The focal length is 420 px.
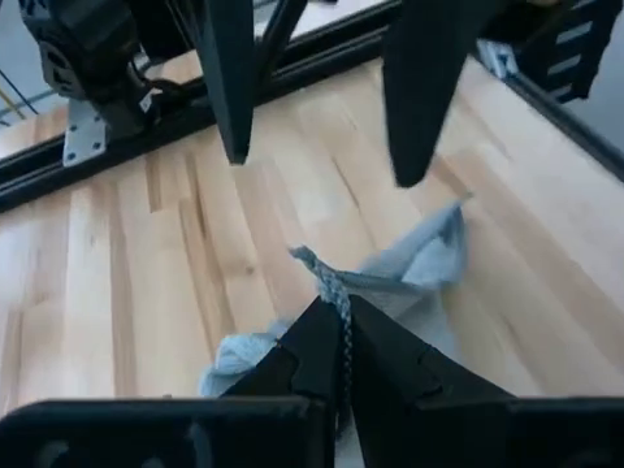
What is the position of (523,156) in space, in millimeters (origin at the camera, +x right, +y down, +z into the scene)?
(174, -64, 351)

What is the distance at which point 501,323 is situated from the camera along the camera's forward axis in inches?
10.82

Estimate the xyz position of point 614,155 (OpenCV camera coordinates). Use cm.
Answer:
(23.5, -6.1, 33.1)

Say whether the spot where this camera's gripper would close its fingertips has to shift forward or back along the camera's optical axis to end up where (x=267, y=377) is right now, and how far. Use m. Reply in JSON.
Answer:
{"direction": "back", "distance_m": 0.046}

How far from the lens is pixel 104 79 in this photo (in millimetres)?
396

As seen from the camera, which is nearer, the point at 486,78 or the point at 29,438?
the point at 29,438

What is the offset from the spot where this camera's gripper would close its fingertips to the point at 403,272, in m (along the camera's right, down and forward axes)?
(0.058, 0.007, 0.194)

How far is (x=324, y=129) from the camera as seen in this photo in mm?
421

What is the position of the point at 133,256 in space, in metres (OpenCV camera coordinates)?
(-0.161, 0.020, 0.374)

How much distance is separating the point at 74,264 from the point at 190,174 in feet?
0.451

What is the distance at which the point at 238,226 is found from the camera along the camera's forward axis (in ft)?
1.212

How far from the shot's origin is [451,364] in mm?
68

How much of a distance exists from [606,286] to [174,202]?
354 millimetres

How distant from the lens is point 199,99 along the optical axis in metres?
0.468

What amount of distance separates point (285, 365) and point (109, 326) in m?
0.317

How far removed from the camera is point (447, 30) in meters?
0.119

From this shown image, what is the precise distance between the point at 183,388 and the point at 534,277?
254 millimetres

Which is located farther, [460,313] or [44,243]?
[44,243]

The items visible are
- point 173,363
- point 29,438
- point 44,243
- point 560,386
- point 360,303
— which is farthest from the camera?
point 44,243

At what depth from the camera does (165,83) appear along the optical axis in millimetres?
459

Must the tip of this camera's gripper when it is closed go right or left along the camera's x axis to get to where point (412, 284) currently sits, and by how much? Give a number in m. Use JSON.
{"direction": "right", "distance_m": 0.061}

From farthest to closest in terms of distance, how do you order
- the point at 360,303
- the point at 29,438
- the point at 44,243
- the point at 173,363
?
the point at 44,243 > the point at 173,363 > the point at 360,303 > the point at 29,438

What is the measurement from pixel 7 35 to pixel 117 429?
3420mm

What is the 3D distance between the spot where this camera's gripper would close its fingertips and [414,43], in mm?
83

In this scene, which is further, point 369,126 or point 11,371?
point 369,126

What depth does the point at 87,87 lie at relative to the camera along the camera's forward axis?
0.392 m
